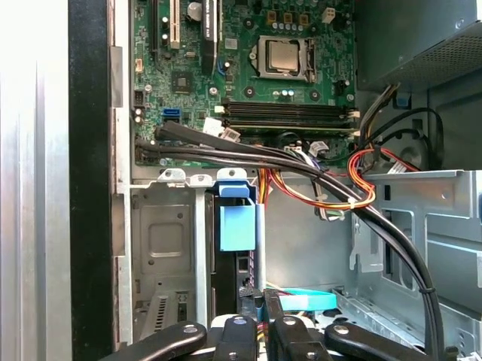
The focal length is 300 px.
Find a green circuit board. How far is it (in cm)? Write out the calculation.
Location: (246, 20)
Edge pixels: (132, 69), (354, 69)
Span in pixels = 354 - 132 = 222 px
Real span ≈ 24.6 cm
Depth = focal length · real span / span in pixels = 300 · 24.6 / 222 = 33.2 cm
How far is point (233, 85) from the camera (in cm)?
31.6
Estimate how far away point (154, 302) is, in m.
0.288
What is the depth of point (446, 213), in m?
0.225
